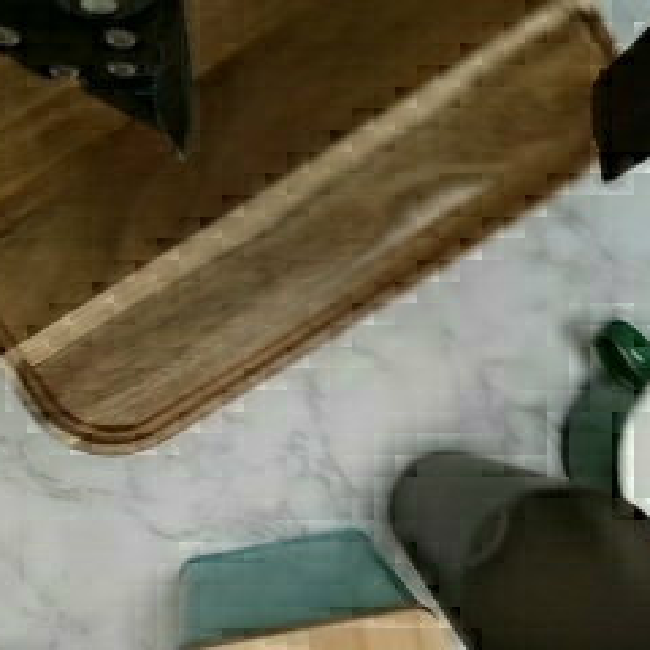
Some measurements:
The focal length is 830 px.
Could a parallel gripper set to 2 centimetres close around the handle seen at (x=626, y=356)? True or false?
False.
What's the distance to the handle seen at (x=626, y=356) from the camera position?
Depth: 43.1 centimetres.
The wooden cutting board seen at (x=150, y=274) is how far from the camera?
It's roughly 47.2 centimetres from the lens.
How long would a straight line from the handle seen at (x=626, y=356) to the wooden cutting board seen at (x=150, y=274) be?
My estimate is 25.6 centimetres.
